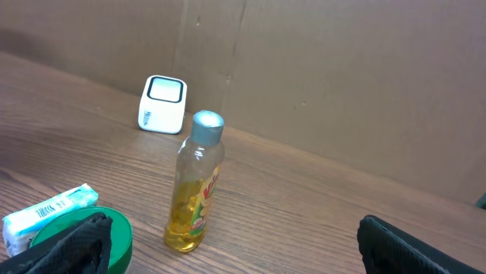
Identify the direction, left or right, in which the green-lidded jar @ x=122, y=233 must move to be horizontally centred in the picture.
A) left
B) right
=> B
Compared to the green-lidded jar, is the bottle down or up on screen?
A) up
B) down
=> A
From the camera's perspective, does the hand sit right or left of the bottle?
A) left
B) right
=> B
